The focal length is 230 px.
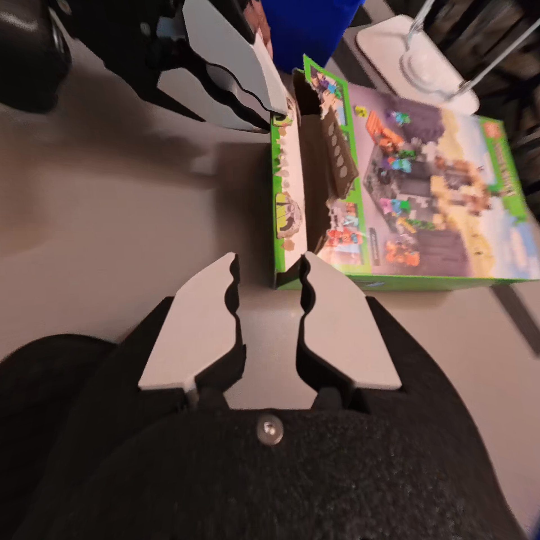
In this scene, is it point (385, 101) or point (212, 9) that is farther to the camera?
point (385, 101)

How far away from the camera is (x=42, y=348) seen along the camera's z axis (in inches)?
6.88

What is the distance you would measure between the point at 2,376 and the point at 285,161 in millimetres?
263

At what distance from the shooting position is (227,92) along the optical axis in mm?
182

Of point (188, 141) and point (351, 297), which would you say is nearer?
point (351, 297)

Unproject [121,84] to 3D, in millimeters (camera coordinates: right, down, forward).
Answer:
(-168, -210, 256)

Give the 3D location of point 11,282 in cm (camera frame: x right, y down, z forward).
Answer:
(-21.8, 1.1, 19.1)

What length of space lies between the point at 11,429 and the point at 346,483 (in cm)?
23.5

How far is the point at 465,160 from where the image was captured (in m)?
0.24

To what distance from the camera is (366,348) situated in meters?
0.07

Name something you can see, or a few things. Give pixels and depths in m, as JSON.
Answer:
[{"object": "white tray-like board", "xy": [380, 44], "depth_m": 0.386}, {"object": "lego set box", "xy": [423, 189], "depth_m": 0.214}, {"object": "beige table", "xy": [117, 204], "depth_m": 0.227}, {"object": "blue sleeve", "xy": [306, 29], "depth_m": 0.268}]

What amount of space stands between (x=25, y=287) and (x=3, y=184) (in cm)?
10.0

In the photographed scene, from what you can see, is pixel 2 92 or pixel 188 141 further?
pixel 188 141

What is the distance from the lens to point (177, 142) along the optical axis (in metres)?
0.26

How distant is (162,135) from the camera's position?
0.26 meters

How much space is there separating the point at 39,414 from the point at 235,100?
0.915 feet

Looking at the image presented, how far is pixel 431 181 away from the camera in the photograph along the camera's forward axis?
8.63 inches

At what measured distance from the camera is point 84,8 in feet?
0.42
